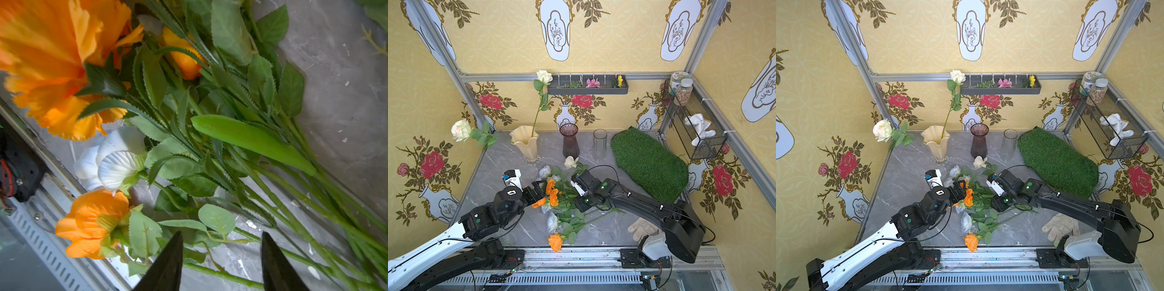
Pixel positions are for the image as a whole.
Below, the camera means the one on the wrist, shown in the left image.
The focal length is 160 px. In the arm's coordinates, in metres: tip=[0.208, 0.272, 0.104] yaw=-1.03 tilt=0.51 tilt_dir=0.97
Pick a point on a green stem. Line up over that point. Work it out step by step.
Green stem: at (220, 274)
Where the gripper would land: (238, 193)
Error right in the picture ≈ -0.021 m
Error up in the picture ≈ -0.091 m
Picture right, in the arm's axes = (cos(yaw), sin(yaw)) = (cos(-1.03), sin(-1.03)) = (0.515, -0.857)
Picture up, in the arm's axes = (-sin(yaw), cos(yaw)) = (0.857, 0.515)
Move = error right * picture right + error up * picture up = -0.021 * (0.515, -0.857) + (-0.091) * (0.857, 0.515) = (-0.089, -0.029) m
Target = tip + move = (0.208, 0.272) + (-0.089, -0.029) = (0.119, 0.243) m
Length of the move = sqrt((-0.089)^2 + (-0.029)^2) = 0.094 m
Already lined up (within 0.02 m)? 0.094 >= 0.02, so no
